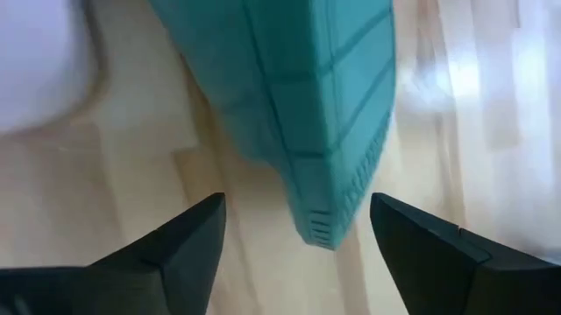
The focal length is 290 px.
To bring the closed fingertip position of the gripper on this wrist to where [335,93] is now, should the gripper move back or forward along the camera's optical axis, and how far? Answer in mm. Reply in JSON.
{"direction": "back", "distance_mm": 21}

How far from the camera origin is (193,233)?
2.83 inches

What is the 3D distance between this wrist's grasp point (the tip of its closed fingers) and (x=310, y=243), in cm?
2.2

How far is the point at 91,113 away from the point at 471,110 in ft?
0.833

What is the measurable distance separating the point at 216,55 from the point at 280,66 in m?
0.023

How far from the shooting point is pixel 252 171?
0.160 m

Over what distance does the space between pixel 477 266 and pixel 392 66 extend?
4.37 inches

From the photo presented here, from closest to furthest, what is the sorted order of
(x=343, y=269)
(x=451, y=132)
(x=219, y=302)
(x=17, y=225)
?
(x=17, y=225) < (x=219, y=302) < (x=343, y=269) < (x=451, y=132)

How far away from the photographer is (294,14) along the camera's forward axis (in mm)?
72

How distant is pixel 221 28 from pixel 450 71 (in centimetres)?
19.7

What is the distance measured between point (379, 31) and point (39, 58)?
0.147 m

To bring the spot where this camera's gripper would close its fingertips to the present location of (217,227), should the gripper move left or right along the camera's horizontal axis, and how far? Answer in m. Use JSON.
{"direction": "left", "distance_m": 0.030}

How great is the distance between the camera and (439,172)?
0.697 ft

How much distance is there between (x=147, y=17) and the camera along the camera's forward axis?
0.137m

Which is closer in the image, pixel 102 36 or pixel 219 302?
pixel 102 36

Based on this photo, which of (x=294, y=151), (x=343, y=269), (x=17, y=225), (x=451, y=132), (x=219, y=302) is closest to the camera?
(x=294, y=151)

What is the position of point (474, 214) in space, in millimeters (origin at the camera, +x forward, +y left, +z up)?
(228, -157, -47)

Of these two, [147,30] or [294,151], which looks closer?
[294,151]

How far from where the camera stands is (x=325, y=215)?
0.108 metres

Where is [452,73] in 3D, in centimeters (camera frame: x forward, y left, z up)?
(21.4, -13.0, 6.3)

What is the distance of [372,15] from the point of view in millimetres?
110

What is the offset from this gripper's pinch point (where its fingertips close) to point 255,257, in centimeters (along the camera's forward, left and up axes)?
(5.2, 2.4, -3.9)

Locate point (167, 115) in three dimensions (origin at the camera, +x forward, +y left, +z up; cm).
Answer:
(14.2, 5.6, 2.0)

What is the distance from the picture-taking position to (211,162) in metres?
0.151

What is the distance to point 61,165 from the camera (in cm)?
12.6

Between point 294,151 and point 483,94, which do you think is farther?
point 483,94
